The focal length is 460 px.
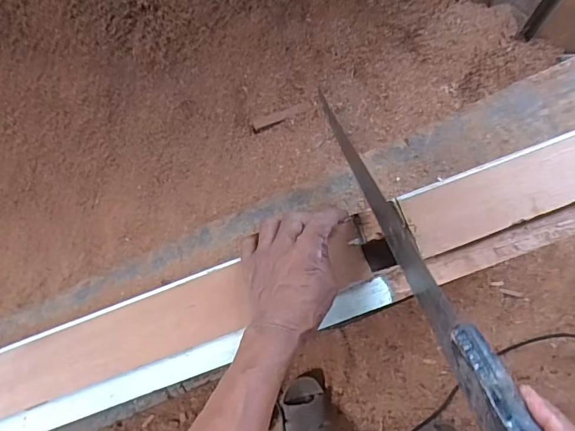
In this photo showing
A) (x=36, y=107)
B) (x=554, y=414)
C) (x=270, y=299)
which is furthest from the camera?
(x=36, y=107)

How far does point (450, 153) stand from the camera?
0.545 meters

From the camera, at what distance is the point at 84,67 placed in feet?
2.482

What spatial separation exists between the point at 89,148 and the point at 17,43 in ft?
0.624

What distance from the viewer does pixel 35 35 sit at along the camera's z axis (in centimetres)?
72.2

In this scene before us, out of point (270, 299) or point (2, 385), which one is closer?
point (270, 299)

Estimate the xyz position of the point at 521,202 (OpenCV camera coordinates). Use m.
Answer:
(0.244, -0.013, 0.476)

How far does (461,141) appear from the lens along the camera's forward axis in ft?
1.787

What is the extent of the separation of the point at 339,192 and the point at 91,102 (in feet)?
1.577

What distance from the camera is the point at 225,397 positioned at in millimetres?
375

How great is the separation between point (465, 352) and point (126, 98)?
68.0cm

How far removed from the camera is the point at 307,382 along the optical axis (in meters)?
1.097

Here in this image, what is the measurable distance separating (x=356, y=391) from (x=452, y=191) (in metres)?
0.746

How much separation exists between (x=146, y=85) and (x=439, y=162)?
20.21 inches

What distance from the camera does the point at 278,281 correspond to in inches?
17.39

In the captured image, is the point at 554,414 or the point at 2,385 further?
the point at 2,385

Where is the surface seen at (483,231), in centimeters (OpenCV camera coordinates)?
(20.6, 1.6, 47.9)

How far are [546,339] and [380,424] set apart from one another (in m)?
0.427

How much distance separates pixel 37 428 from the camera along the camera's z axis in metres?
0.507

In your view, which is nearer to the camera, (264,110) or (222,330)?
(222,330)

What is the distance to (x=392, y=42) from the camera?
796 mm

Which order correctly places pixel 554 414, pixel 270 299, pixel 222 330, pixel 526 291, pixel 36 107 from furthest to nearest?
pixel 526 291 > pixel 36 107 > pixel 222 330 > pixel 270 299 > pixel 554 414

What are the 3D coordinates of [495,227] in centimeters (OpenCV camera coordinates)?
(21.8, 1.3, 47.7)
